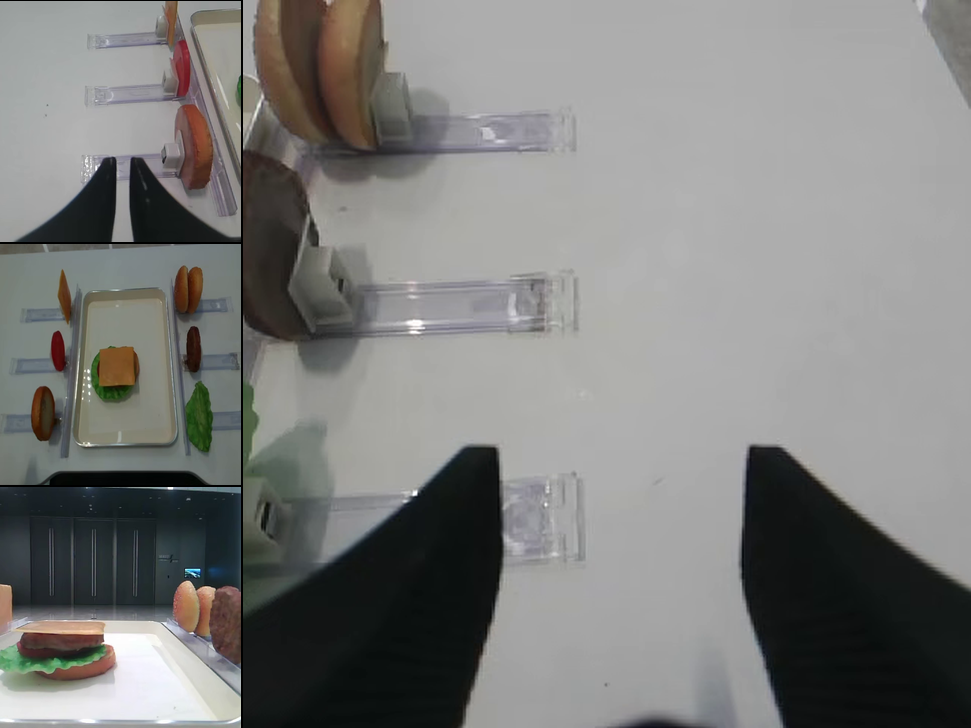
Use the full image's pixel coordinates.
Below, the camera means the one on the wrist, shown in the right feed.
Are the jaws nearer the meat patty near <265, 244> or the sesame bun halves near <324, 64>?
Of the meat patty near <265, 244> and the sesame bun halves near <324, 64>, the fingers are closer to the meat patty.
